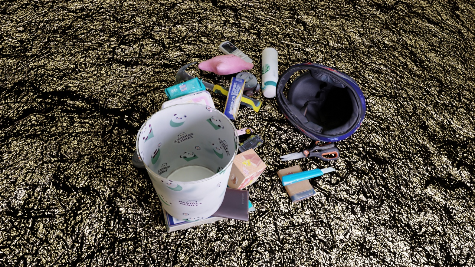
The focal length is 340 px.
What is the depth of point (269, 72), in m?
1.304
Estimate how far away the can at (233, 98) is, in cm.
118.7
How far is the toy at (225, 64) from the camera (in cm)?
128.7
